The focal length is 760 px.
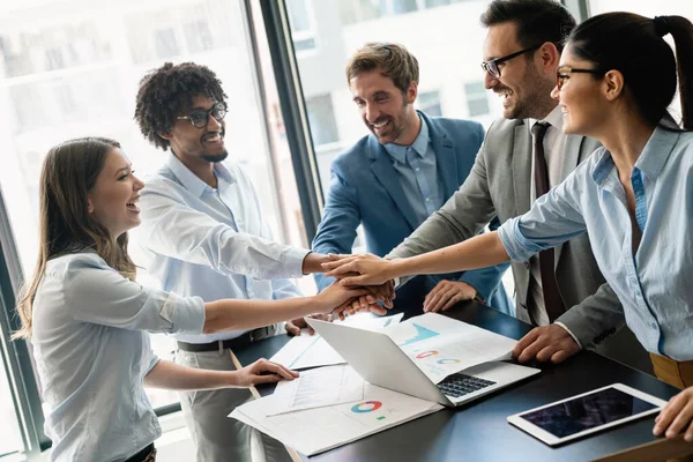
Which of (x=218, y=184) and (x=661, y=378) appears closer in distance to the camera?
(x=661, y=378)

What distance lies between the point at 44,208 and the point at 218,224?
0.66m

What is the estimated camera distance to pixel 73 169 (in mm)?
2059

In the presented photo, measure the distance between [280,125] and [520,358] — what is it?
95.9 inches

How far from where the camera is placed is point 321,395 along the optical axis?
1788mm

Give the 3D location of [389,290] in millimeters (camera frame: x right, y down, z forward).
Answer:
(141, 193, 2455)

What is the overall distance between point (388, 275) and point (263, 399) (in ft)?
2.32

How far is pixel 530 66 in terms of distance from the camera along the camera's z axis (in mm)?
2295

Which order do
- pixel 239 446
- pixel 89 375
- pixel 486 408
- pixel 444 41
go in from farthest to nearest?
pixel 444 41
pixel 239 446
pixel 89 375
pixel 486 408

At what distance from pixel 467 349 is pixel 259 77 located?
95.1 inches

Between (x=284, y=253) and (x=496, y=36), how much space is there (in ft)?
3.24

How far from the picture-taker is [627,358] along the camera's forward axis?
6.86 ft

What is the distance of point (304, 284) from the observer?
418cm

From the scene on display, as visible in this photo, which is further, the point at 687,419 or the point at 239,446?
the point at 239,446

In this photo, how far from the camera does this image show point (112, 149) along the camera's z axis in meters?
2.15

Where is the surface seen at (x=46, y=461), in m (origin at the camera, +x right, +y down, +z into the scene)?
(-1.40, 1.07, 3.52)

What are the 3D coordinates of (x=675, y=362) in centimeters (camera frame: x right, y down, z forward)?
(72, 29, 166)

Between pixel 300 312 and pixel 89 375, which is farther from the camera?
pixel 300 312

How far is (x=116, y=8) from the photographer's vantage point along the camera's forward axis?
3.67 m

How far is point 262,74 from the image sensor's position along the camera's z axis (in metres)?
3.89

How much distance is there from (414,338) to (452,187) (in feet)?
3.38

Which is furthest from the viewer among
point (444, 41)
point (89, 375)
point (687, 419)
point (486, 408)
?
point (444, 41)

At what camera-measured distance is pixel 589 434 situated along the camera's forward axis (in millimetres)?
1329
